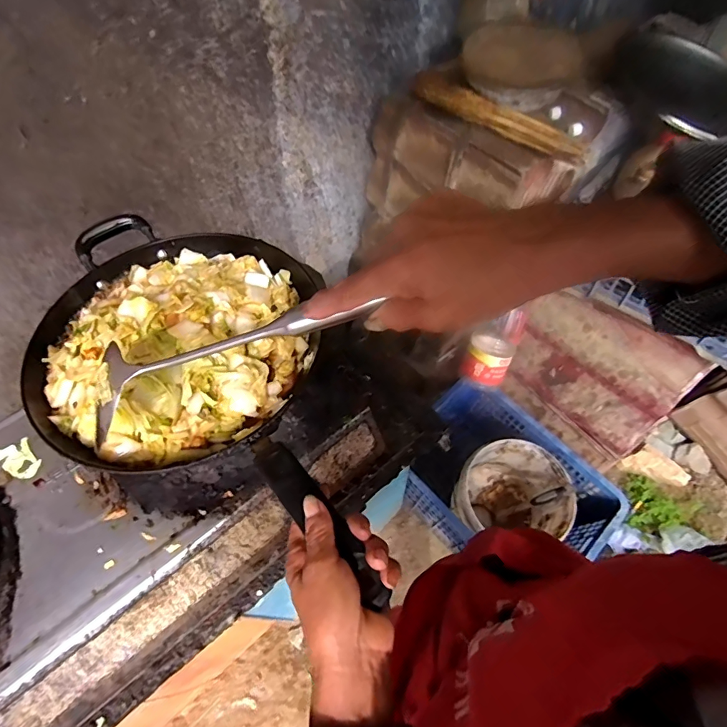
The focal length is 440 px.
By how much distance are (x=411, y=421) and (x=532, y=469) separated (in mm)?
648

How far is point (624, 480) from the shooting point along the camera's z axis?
4.419ft

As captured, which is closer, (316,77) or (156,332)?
(156,332)

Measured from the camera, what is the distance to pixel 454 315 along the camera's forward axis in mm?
246

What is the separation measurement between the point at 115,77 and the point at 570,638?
868 mm

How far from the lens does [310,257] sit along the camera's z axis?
1.202m

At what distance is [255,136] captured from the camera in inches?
34.10

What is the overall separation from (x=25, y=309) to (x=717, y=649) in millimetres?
1004

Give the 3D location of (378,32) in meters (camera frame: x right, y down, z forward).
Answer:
(0.031, -0.706, 0.905)

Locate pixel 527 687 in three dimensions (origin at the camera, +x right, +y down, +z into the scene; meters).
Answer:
(0.082, 0.163, 0.231)

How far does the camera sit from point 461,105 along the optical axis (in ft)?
2.887

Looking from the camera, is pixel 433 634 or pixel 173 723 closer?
pixel 433 634

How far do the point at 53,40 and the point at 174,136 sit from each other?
209mm

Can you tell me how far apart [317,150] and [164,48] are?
0.391 m

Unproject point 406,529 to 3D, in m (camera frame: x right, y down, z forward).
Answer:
(0.125, 0.482, 1.308)

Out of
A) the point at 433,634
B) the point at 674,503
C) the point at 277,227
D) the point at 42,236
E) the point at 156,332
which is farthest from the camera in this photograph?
the point at 674,503

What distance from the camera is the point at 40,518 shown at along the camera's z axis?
21.19 inches

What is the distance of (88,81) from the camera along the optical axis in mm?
631

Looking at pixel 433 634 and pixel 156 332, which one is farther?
pixel 156 332

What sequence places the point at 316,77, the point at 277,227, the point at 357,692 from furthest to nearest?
the point at 277,227
the point at 316,77
the point at 357,692

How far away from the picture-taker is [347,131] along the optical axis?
102.1 centimetres

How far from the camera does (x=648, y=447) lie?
1.348 metres

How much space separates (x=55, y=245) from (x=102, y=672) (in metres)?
0.652
